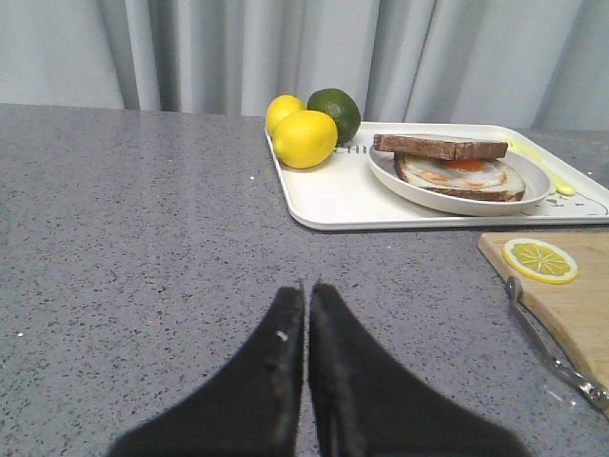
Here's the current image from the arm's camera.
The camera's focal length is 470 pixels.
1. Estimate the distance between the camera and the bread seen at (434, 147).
18.8 inches
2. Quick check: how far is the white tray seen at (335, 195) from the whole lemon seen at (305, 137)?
2.9 inches
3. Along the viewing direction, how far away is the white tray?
19.5 inches
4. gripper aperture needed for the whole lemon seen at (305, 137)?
2.9 inches
